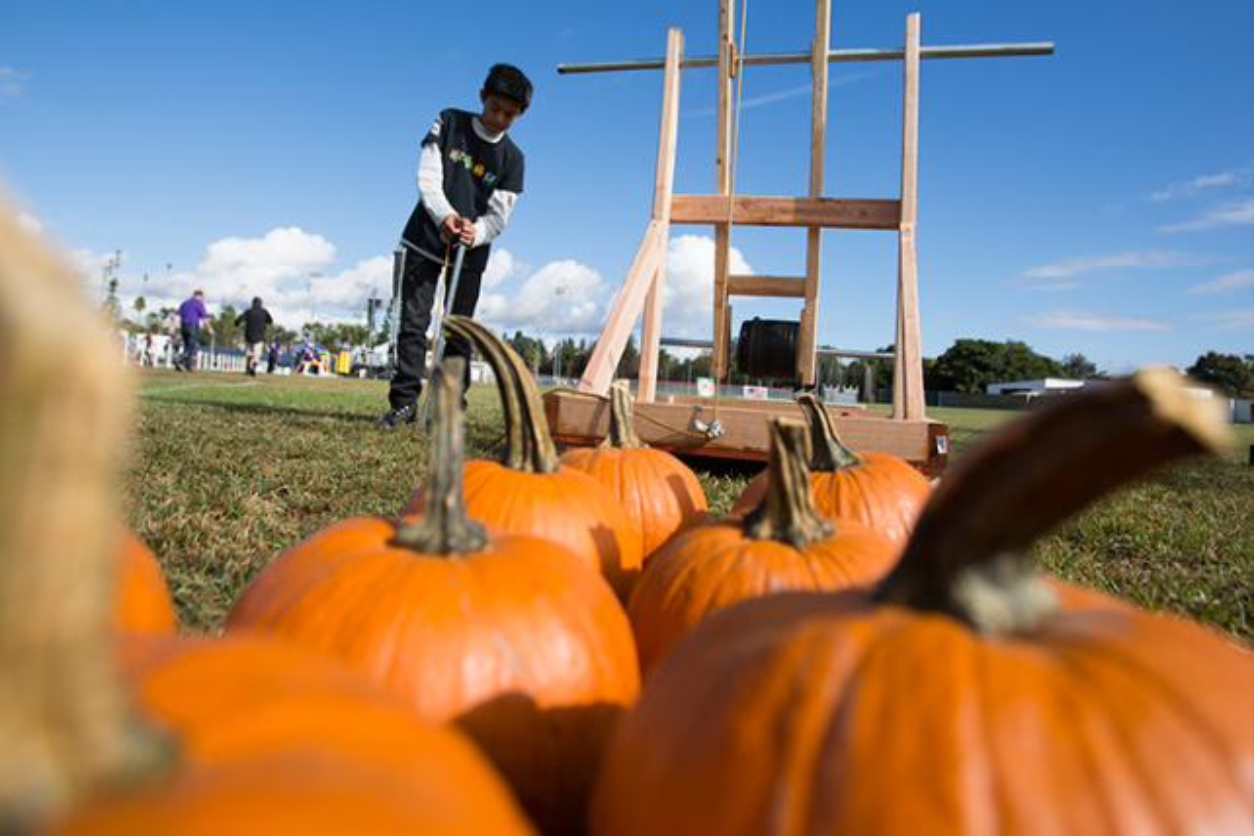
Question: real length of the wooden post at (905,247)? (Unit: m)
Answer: 1.36 m

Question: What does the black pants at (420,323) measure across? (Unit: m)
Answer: 0.32 m

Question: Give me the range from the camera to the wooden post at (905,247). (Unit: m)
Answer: 3.34 m

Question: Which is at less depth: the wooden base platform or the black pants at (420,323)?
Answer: the wooden base platform

